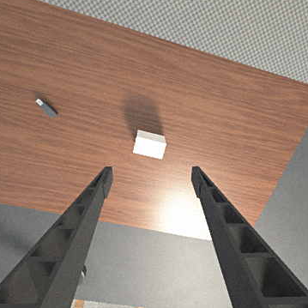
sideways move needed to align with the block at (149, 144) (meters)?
The horizontal offset in the image from the tool tip to the block at (149, 144) is 0.006 meters left.
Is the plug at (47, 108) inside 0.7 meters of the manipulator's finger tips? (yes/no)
Yes
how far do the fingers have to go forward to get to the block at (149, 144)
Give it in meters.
The axial distance from the jaws to the block at (149, 144) is 0.223 meters.
